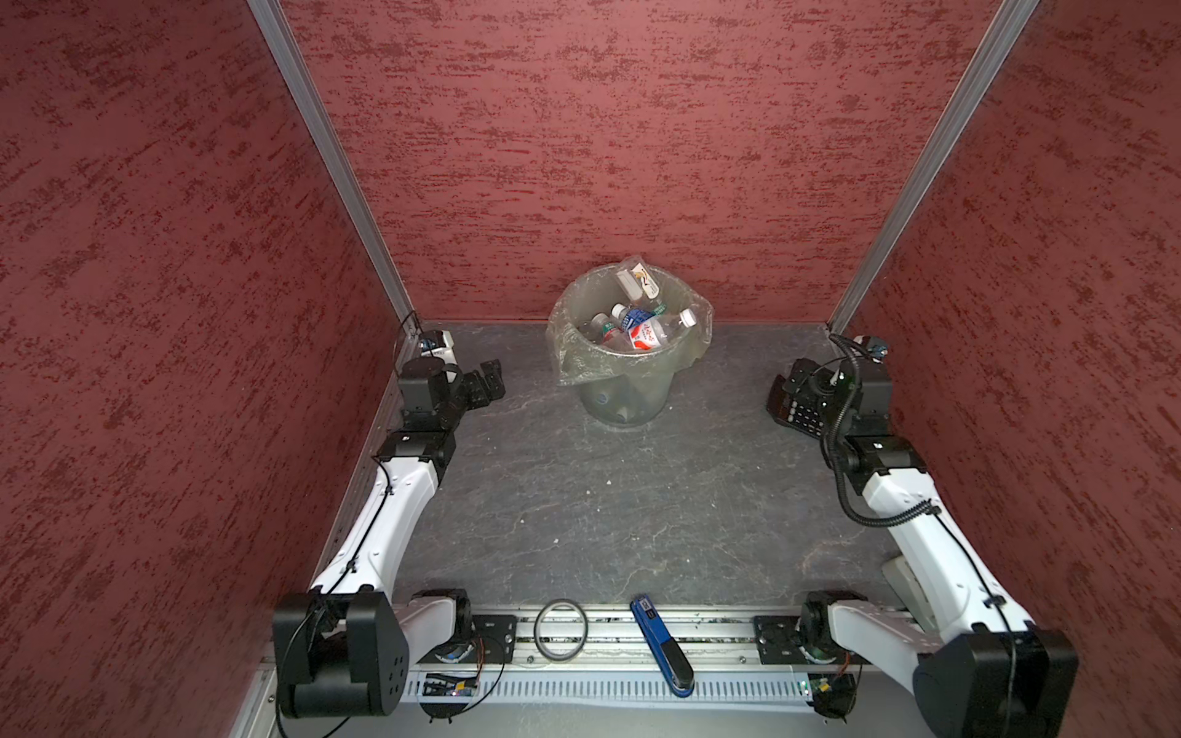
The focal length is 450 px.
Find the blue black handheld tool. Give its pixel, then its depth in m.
(679, 674), 0.696 m
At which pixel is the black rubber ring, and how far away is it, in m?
(585, 623), 0.761 m
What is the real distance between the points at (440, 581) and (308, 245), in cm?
68.1
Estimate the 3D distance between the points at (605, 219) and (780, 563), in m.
0.800
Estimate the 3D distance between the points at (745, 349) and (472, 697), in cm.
95.3
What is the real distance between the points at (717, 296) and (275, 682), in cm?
119.0
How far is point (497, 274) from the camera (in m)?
1.142
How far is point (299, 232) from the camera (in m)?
0.822
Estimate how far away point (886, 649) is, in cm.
53.9
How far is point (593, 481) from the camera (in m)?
0.949
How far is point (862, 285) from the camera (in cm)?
115.2
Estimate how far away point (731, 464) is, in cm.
97.5
